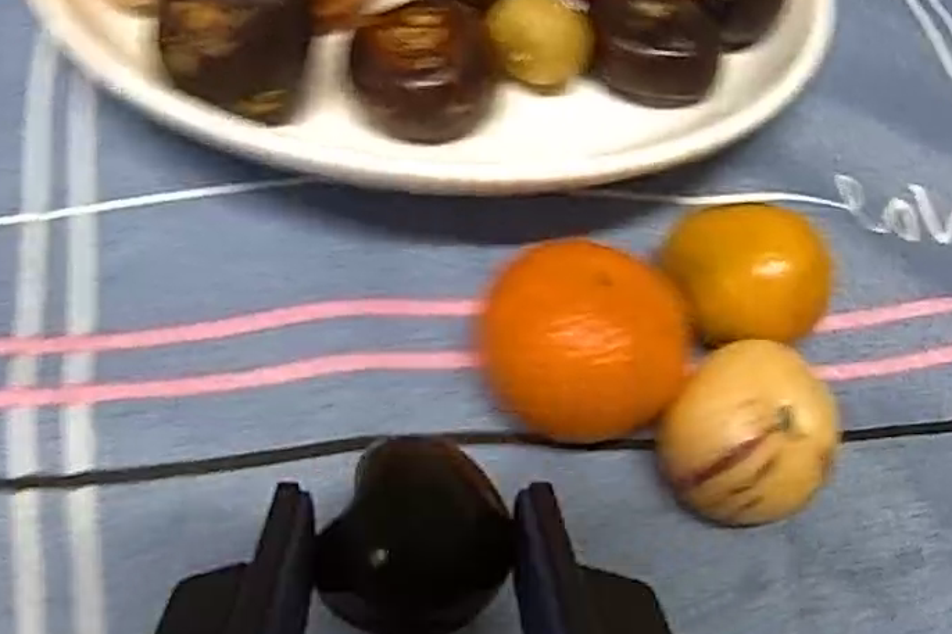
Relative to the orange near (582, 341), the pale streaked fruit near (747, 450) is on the right in the image.
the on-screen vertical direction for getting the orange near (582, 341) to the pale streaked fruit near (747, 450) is down
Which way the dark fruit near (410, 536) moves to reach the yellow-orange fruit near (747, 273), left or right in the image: right.
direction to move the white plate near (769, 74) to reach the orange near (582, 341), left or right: left
